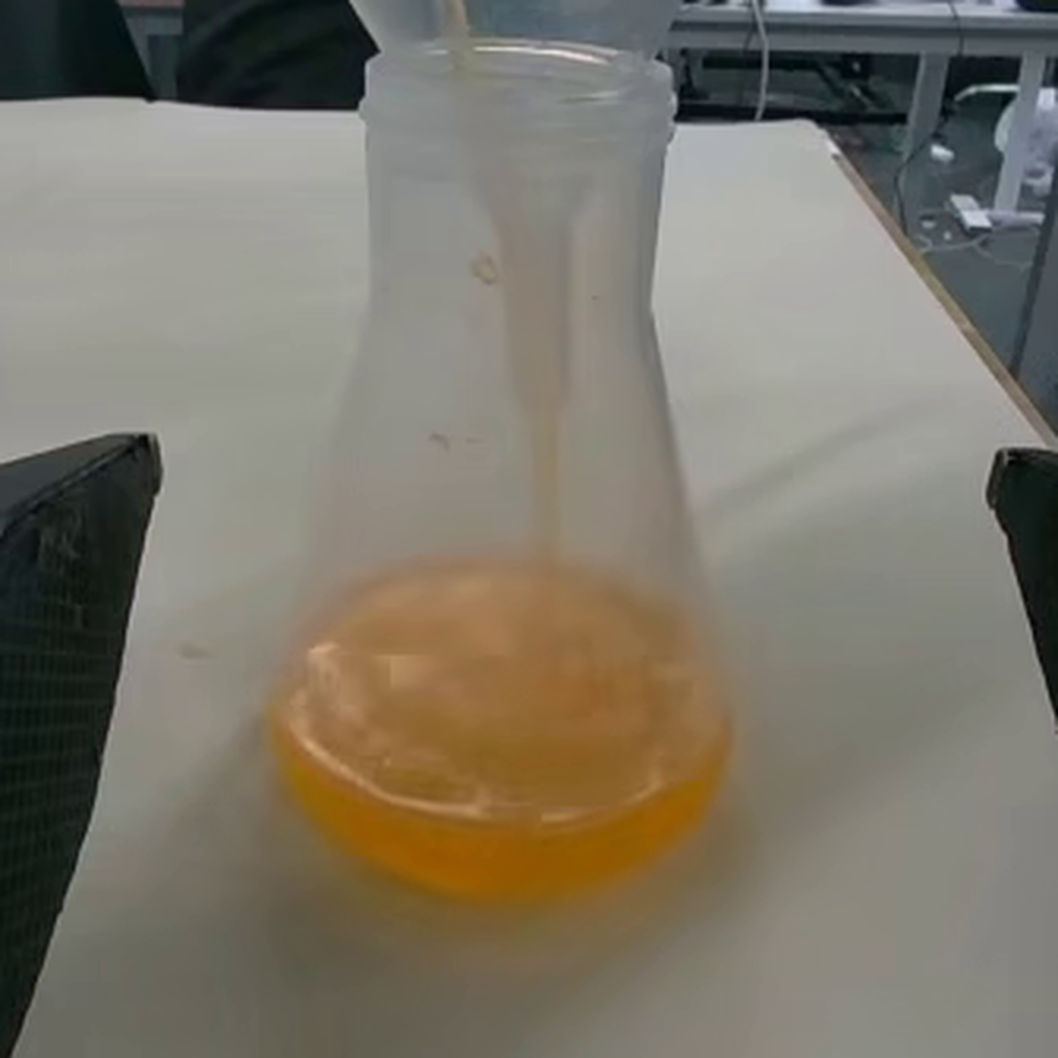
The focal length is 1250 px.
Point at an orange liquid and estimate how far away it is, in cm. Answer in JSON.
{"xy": [480, 779], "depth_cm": 20.5}
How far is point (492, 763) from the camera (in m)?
0.21
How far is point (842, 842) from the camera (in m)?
0.21
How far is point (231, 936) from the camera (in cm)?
19.4
